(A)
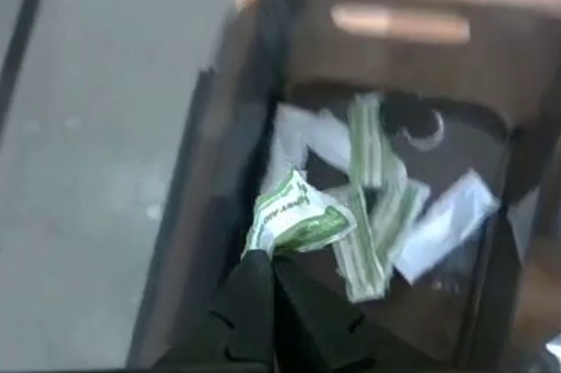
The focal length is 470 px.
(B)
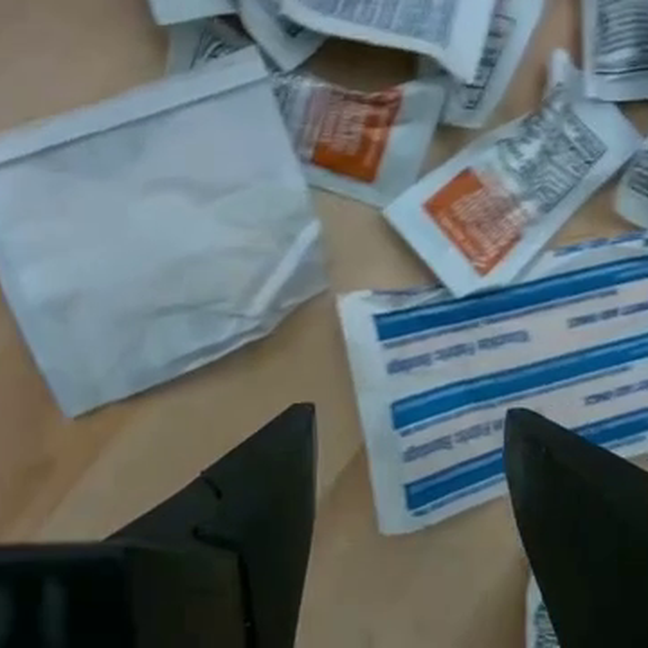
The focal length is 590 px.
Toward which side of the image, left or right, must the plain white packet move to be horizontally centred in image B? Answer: right
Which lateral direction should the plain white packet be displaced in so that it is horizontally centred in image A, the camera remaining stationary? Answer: left
